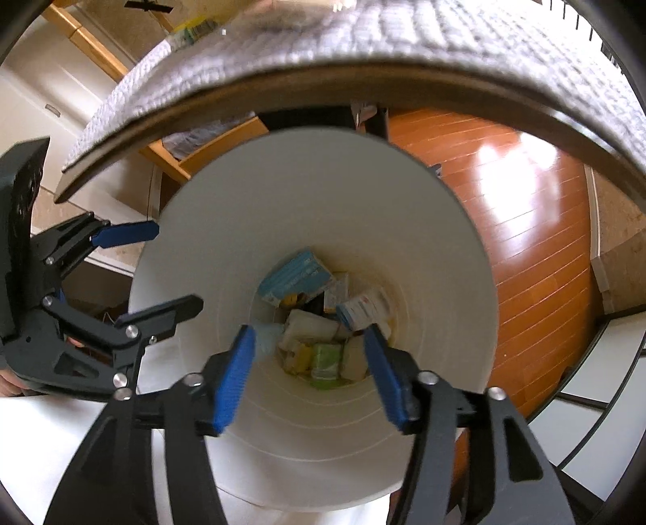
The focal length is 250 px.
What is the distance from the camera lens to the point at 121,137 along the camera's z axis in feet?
0.372

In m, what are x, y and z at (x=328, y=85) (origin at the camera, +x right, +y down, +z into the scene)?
(0.005, -0.064, 0.068)

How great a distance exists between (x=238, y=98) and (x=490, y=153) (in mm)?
1292

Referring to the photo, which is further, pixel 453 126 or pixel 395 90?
pixel 453 126

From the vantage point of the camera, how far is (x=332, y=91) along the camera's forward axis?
7.0cm

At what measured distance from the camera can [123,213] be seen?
0.968 m

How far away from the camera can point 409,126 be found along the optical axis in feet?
3.410

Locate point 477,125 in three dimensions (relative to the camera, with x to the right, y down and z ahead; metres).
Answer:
(0.858, -0.775, 0.933)

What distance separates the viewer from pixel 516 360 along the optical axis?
27.50 inches

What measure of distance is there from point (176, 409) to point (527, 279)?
113.4 cm

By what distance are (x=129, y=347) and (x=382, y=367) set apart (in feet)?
0.357

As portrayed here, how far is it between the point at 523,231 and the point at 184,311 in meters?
1.175

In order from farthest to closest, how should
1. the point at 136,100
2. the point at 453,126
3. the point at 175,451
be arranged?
the point at 453,126
the point at 136,100
the point at 175,451

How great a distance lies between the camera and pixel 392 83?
0.060 metres

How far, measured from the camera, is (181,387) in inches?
2.80

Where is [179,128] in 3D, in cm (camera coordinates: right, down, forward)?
(-7.0, -7.5, 10.0)

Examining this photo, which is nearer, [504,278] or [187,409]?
[187,409]

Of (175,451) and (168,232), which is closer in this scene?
(175,451)

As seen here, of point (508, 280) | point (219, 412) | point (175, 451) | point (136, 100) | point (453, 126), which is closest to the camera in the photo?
point (175, 451)

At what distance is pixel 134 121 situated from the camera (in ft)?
0.361

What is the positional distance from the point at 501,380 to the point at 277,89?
108.5 cm

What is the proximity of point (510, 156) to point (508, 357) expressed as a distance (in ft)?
3.060

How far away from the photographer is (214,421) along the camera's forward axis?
0.063m
